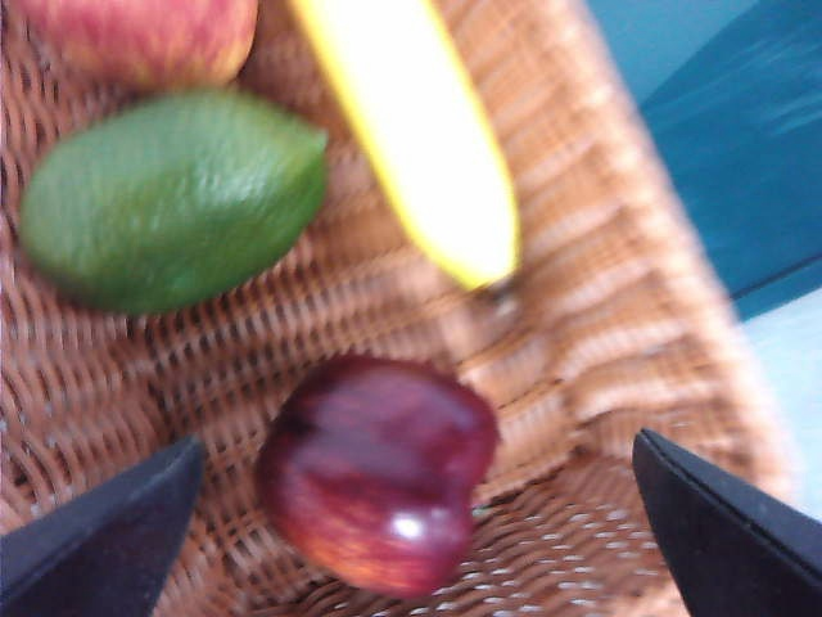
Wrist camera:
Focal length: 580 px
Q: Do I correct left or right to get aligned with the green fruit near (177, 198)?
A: Left.
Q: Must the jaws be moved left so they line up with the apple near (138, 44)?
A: Yes.
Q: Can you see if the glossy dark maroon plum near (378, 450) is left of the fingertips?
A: Yes.
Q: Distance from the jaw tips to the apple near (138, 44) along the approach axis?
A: 65 millimetres.
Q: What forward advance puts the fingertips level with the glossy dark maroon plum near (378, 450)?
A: 20 millimetres.
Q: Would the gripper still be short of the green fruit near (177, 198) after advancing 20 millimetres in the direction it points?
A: Yes.
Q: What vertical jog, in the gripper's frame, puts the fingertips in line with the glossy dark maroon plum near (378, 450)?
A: Down 13 millimetres.
